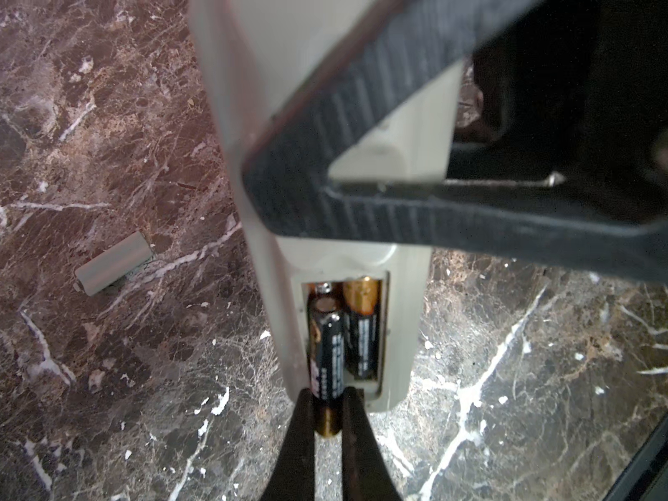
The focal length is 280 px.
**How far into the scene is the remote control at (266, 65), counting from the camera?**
1.7 inches

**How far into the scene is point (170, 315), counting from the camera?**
8.9 inches

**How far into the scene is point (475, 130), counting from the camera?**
3.2 inches

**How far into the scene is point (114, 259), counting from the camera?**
8.9 inches

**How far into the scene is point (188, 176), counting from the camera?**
9.4 inches

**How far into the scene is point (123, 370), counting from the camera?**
8.8 inches

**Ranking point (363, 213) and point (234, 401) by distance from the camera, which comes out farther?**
point (234, 401)

